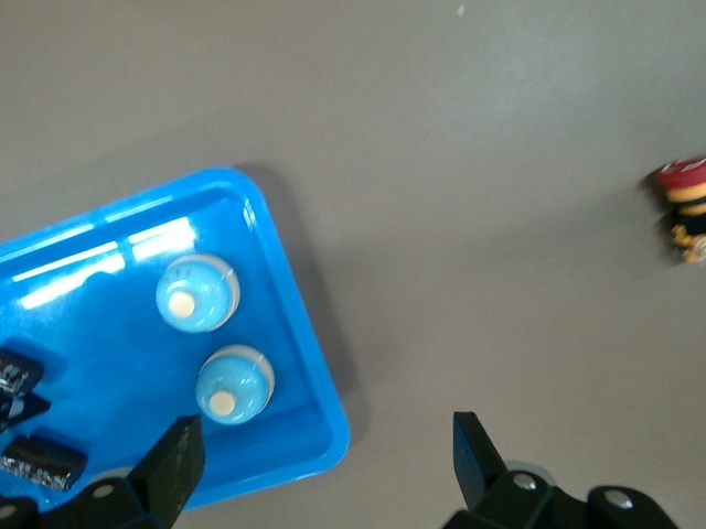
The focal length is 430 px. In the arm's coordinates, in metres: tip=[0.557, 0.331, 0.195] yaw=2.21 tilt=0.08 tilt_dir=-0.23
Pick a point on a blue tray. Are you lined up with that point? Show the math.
Blue tray: at (79, 278)
Going straight down, the gripper lands at: (355, 297)
Gap right in the picture ≈ -0.235 m
Gap up in the picture ≈ 0.017 m
Picture right, in the arm's axes = (cos(yaw), sin(yaw)) = (cos(2.21), sin(2.21)) = (-0.597, 0.803)
Picture up, in the arm's axes = (-sin(yaw), cos(yaw)) = (-0.803, -0.597)
Move = gap right * picture right + gap up * picture up = -0.235 * (-0.597, 0.803) + 0.017 * (-0.803, -0.597) = (0.127, -0.199) m
New position = tip + move = (0.557, 0.331) + (0.127, -0.199) = (0.684, 0.132) m
Length of the move = sqrt(0.127^2 + (-0.199)^2) = 0.236 m
Lined up (within 0.02 m)? 0.236 >= 0.02, so no
